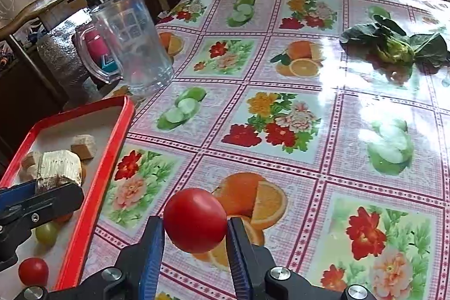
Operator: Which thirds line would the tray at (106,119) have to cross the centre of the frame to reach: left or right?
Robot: right
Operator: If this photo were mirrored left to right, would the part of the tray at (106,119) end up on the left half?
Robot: no
